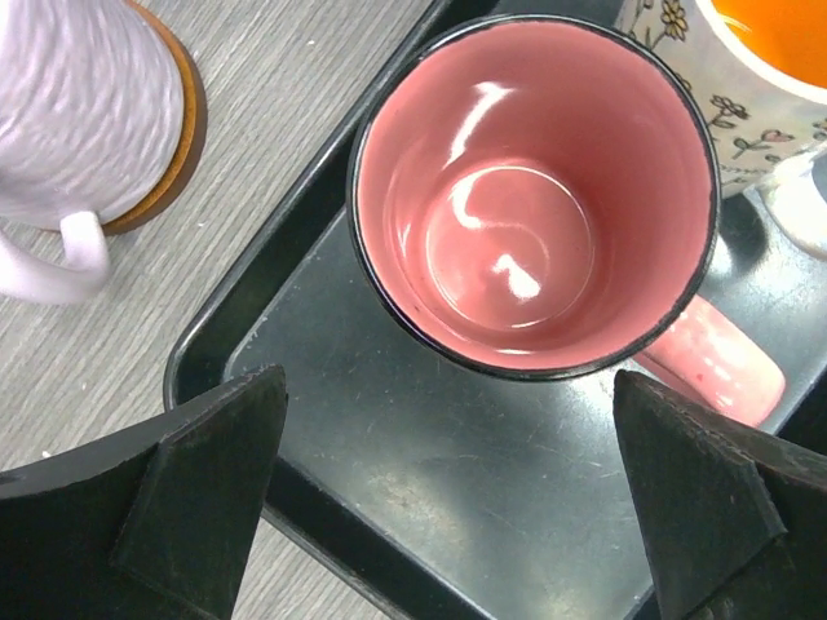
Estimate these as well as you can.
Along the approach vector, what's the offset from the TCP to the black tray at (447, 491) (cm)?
1.6

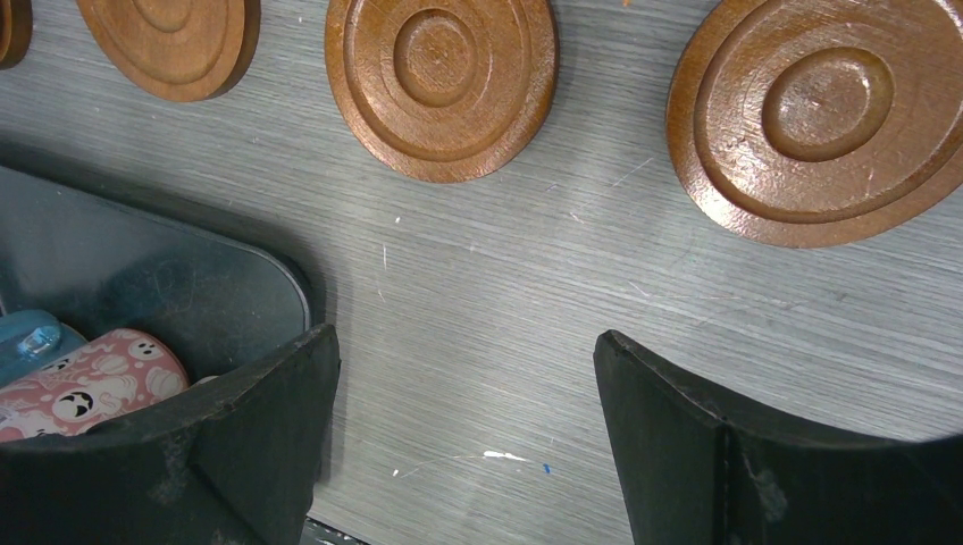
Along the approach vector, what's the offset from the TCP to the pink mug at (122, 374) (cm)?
8.4

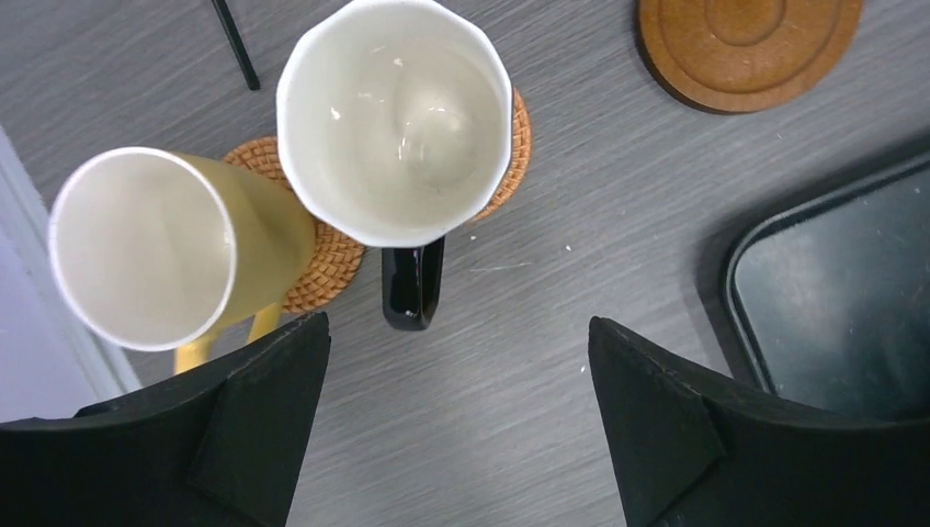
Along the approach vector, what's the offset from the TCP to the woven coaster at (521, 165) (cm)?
13.3

